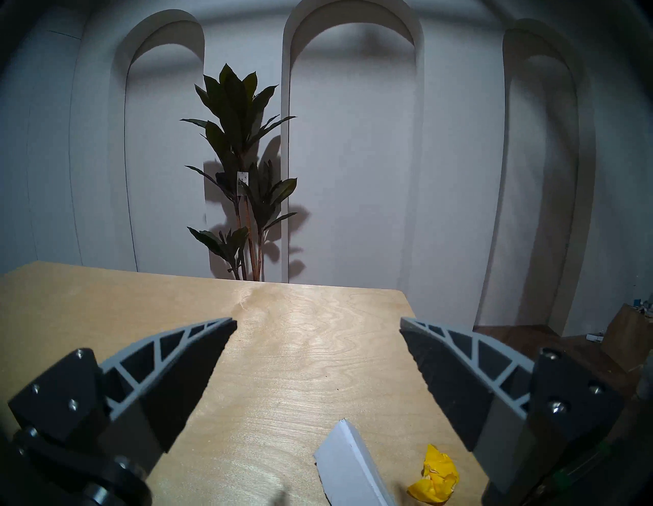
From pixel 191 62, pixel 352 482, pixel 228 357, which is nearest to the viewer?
pixel 352 482

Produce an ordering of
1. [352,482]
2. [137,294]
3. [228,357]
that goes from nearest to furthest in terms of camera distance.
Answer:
[352,482], [228,357], [137,294]

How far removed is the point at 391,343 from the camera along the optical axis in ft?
1.19

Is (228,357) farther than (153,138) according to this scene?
No

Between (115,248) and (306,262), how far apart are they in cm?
144.3

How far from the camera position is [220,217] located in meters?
1.55

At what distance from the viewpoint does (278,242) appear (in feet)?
5.07

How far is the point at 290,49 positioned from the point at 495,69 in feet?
4.11

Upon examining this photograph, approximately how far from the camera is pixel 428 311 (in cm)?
156.2

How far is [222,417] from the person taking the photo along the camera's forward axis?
0.765ft

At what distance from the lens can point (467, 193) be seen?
4.485 ft

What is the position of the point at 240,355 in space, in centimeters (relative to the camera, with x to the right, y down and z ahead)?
(-11.0, 14.4, 33.0)

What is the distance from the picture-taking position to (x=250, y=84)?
1058 mm

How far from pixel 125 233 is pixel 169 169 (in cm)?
63.6

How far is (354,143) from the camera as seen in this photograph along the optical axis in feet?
5.04

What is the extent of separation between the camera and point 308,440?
0.21 m

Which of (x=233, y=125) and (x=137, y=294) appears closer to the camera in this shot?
(x=137, y=294)

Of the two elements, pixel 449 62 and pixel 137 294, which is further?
pixel 449 62

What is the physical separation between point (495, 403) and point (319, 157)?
165.7cm

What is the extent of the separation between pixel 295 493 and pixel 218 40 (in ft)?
6.29

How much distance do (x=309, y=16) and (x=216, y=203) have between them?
1.34m

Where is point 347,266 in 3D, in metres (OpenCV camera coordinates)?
(0.185, 0.108, 1.741)

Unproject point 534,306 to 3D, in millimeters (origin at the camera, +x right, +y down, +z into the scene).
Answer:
(1643, 426, 1678)
